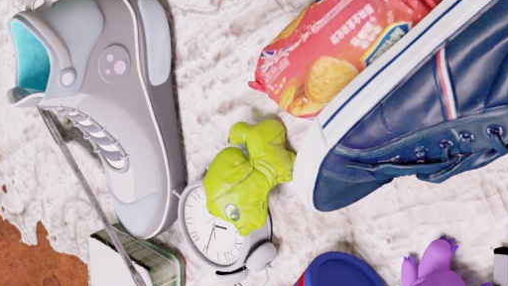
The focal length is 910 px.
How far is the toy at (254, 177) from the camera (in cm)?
79.4
